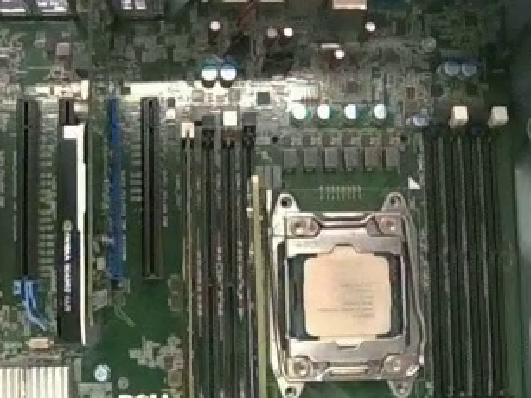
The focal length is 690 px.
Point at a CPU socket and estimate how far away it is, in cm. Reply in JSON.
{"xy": [348, 320], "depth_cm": 33.8}
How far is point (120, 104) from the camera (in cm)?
34.8
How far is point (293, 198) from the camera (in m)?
0.349
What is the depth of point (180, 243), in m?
0.344
